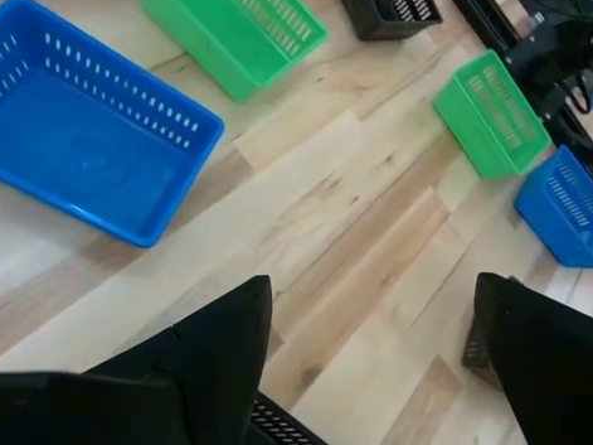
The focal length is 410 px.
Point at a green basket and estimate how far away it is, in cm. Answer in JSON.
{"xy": [501, 121], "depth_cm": 59.8}
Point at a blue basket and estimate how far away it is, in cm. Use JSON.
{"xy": [53, 116], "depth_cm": 31.3}
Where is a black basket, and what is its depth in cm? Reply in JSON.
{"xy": [275, 419], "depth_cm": 29.0}
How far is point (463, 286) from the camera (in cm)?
48.8
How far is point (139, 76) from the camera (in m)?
0.30
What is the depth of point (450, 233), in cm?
50.2
